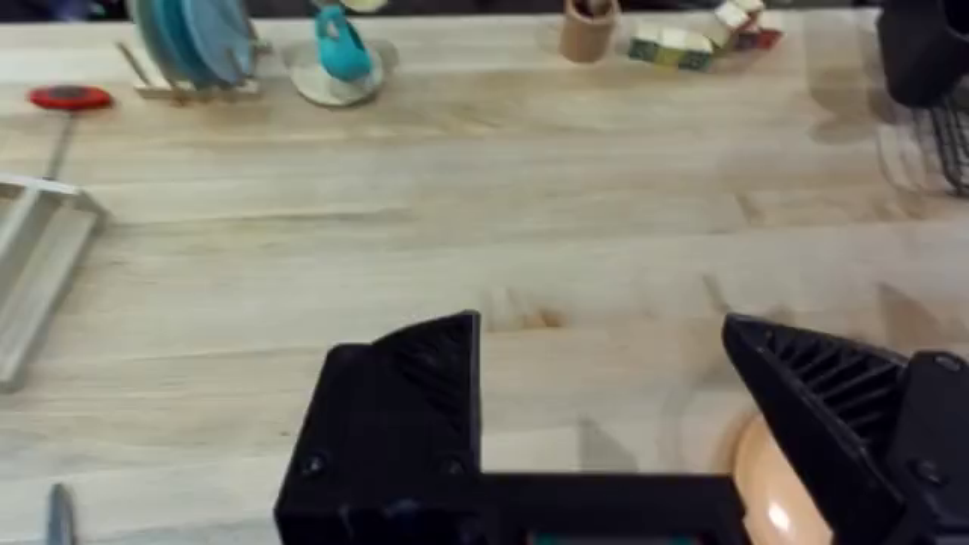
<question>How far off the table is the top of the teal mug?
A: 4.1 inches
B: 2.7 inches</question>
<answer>A</answer>
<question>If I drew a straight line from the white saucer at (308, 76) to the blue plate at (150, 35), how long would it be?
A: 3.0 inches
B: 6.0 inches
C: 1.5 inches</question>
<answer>B</answer>
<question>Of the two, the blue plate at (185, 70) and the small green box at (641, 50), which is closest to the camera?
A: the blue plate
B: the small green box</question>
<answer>A</answer>
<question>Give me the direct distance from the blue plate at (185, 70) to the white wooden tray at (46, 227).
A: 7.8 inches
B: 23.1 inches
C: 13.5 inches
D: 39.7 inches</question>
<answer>A</answer>
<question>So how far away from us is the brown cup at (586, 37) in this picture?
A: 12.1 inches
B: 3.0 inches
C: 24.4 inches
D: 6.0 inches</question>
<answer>C</answer>
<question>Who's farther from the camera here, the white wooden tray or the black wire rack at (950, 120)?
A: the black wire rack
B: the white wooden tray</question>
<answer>A</answer>
